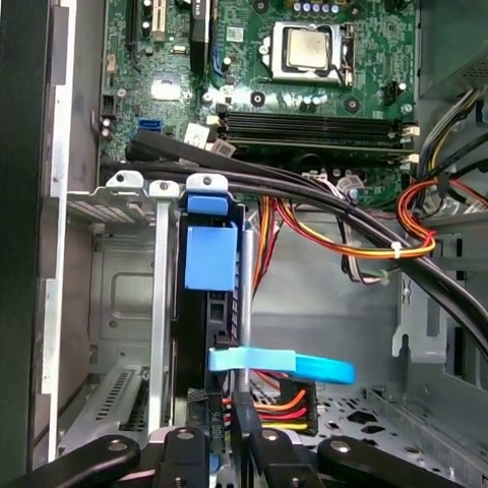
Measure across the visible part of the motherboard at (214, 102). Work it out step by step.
Physical span ≈ 24.6 cm
Edges: (102, 102), (414, 102)
Apparent span = 414 − 102 = 312 px
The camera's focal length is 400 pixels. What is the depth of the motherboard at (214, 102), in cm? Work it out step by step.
Depth = focal length × physical span ÷ apparent span = 400 × 24.6 ÷ 312 = 31.5 cm
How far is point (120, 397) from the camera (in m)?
0.24
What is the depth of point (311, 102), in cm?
31.3
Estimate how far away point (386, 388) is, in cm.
32.4
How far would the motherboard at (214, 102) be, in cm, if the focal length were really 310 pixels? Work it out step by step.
Depth = focal length × physical span ÷ apparent span = 310 × 24.6 ÷ 312 = 24.4 cm
